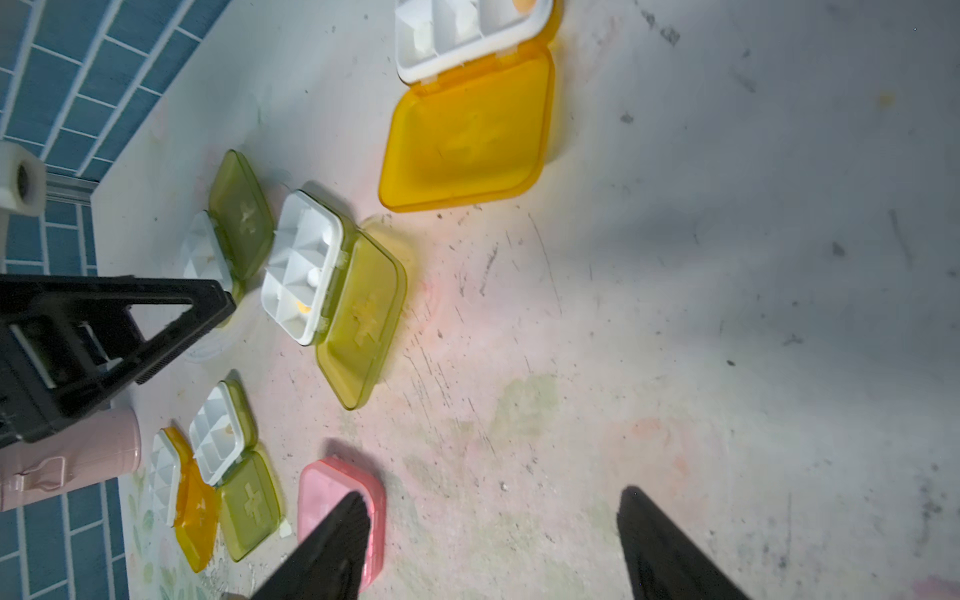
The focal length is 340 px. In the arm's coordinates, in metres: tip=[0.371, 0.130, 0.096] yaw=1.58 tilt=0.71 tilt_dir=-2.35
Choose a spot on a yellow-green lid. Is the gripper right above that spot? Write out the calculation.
Yellow-green lid: at (241, 215)
Where the gripper would land: (573, 422)
Error right in the picture ≈ -0.299 m
Error up in the picture ≈ 0.131 m
Picture right, in the arm's axes = (cos(yaw), sin(yaw)) = (cos(1.58), sin(1.58)) = (-0.009, 1.000)
Picture up, in the arm's axes = (-sin(yaw), cos(yaw)) = (-1.000, -0.009)
Move = error right × picture right + error up × picture up = -0.299 × (-0.009, 1.000) + 0.131 × (-1.000, -0.009) = (-0.128, -0.300) m
Target = tip + move = (0.371, 0.130) + (-0.128, -0.300) = (0.243, -0.170) m
Length of the move = √((-0.128)² + (-0.300)²) = 0.326 m
Lined up (within 0.02 m)? 0.326 ≥ 0.02, so no
